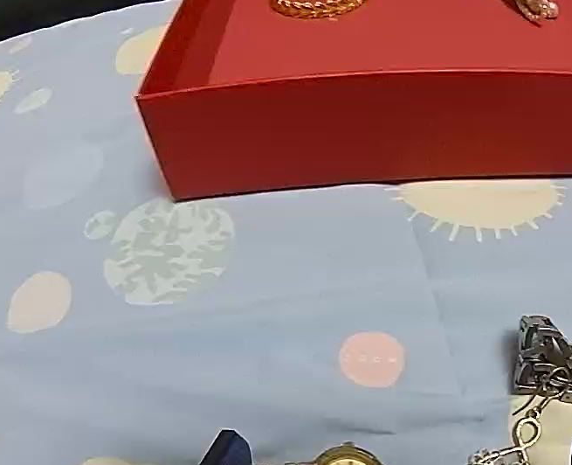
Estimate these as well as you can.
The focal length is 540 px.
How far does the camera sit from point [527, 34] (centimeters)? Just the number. 26.7
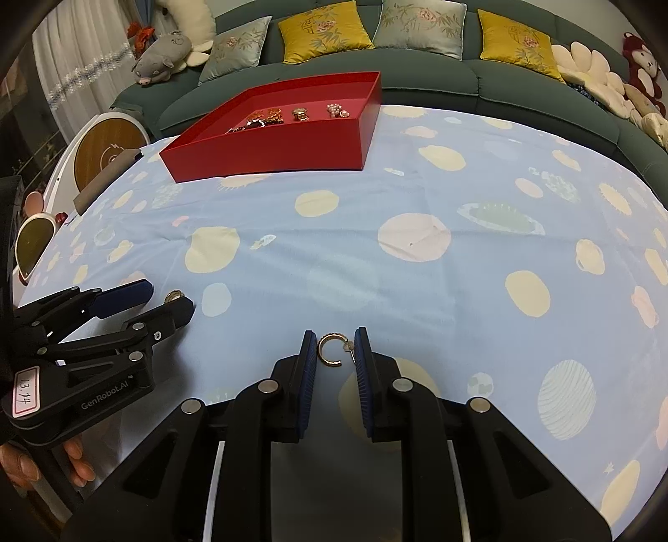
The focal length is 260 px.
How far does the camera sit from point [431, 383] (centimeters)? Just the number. 10.7
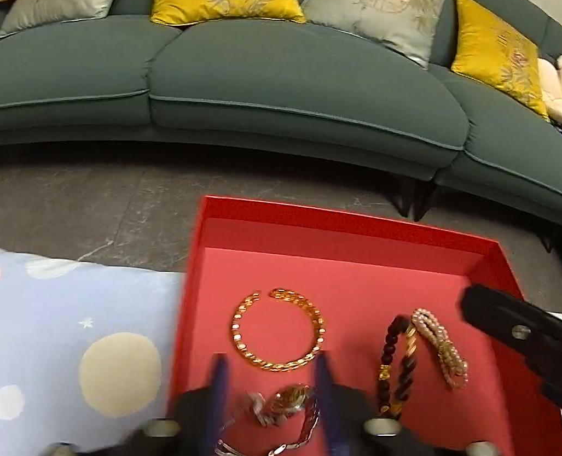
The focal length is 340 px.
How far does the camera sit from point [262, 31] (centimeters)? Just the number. 73.2
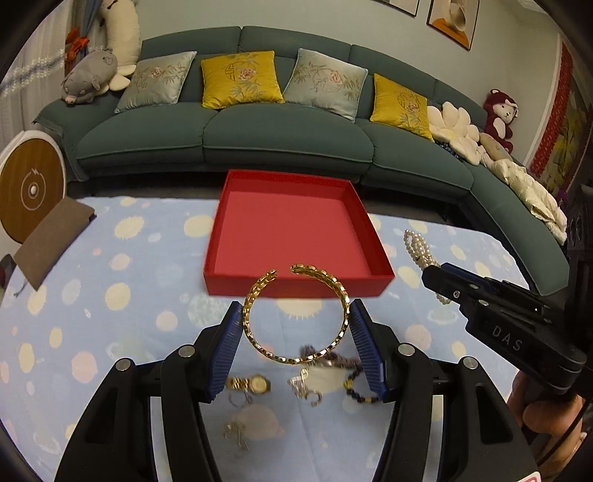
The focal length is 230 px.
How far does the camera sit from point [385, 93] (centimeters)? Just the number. 106.5
